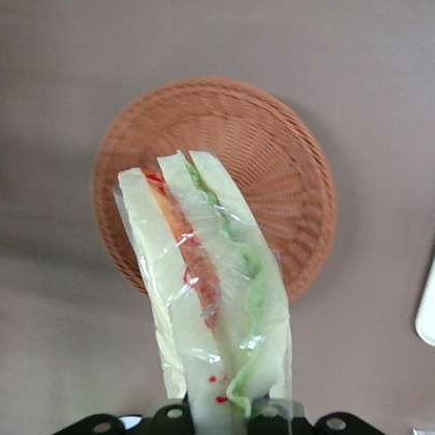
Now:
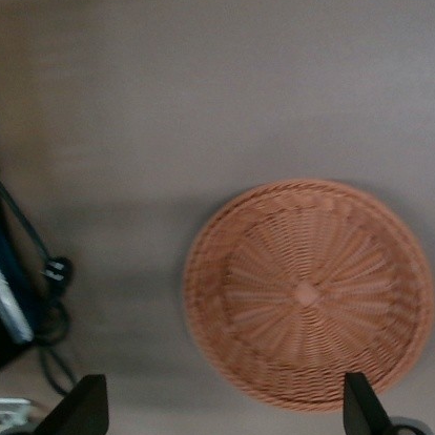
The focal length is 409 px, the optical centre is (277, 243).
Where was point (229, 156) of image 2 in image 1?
[164, 45]
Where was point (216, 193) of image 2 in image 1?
[146, 83]
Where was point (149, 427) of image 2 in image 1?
[44, 316]
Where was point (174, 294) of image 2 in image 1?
[88, 182]
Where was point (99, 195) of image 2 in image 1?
[21, 59]
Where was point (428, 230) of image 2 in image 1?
[346, 163]
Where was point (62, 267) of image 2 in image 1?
out of view
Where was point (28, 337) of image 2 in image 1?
out of view
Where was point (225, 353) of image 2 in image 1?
[127, 248]
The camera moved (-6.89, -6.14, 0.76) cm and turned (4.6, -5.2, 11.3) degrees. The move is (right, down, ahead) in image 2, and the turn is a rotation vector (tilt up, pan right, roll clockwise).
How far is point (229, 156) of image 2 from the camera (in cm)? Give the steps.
In image 1: (164, 45)
Lens distortion: small
Without the rotation = (164, 45) rotated by (-4.6, 5.2, -11.3) degrees = (175, 109)
Parallax in x = 175 - 229 = -54 px
Pixels from centre = 175 - 277 = -102 px
Depth = (focal length * move right - pixels from centre * move ahead) / parallax = (409 * (-6.89) - (-102) * 0.76) / (-54) = (-2818.01 - (-77.52)) / (-54) = -2740.49 / (-54) = 50.7 cm
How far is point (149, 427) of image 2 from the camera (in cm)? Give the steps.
In image 1: (44, 316)
Lens distortion: small
Without the rotation = (44, 316) rotated by (-4.6, 5.2, -11.3) degrees = (107, 386)
Parallax in x = 107 - 149 = -42 px
Pixels from centre = 107 - 277 = -170 px
Depth = (focal length * move right - pixels from centre * move ahead) / parallax = (409 * (-6.89) - (-170) * 0.76) / (-42) = (-2818.01 - (-129.2)) / (-42) = -2688.81 / (-42) = 64.0 cm
